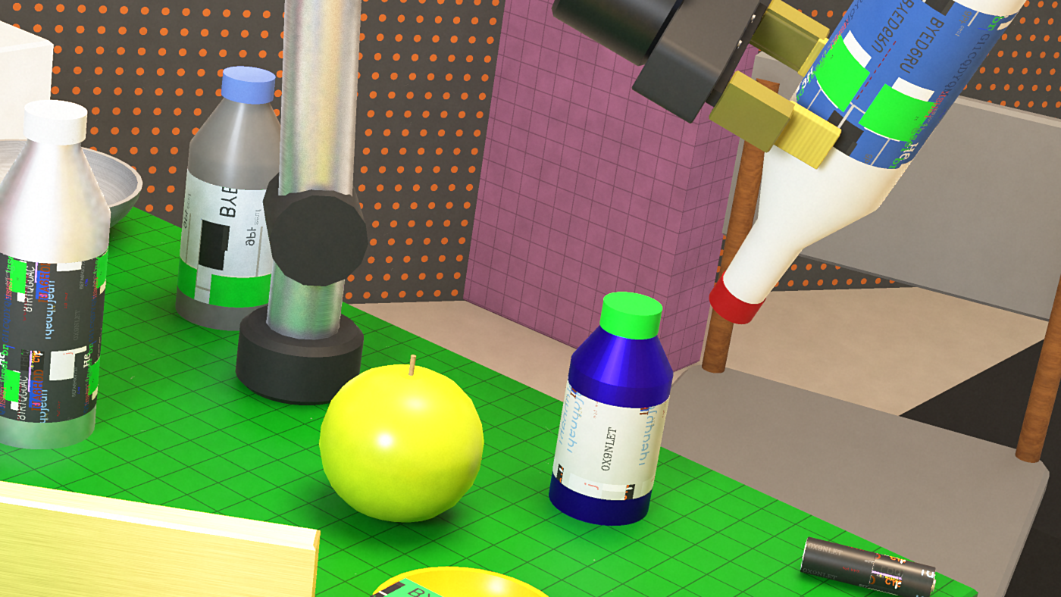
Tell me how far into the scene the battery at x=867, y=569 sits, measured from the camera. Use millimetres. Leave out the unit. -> 1055
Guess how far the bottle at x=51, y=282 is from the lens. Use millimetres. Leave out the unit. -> 1042
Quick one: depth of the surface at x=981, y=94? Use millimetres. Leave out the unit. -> 4156
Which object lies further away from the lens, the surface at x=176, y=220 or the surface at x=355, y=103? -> surface at x=176, y=220
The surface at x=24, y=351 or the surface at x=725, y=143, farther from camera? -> surface at x=725, y=143
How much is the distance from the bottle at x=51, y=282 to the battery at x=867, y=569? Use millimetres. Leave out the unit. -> 427
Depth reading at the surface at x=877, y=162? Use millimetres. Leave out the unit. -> 1164
